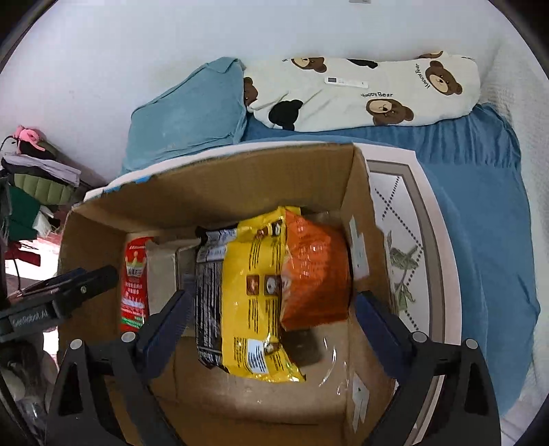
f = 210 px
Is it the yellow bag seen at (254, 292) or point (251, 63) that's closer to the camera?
The closer one is the yellow bag seen at (254, 292).
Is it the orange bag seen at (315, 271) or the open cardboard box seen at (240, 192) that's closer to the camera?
The closer one is the orange bag.
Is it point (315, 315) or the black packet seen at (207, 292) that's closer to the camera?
The closer one is point (315, 315).
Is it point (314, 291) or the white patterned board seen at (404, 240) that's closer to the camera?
The closer one is point (314, 291).
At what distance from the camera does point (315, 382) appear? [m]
Maybe 0.173 m.
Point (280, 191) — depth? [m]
It's 0.183 m away.
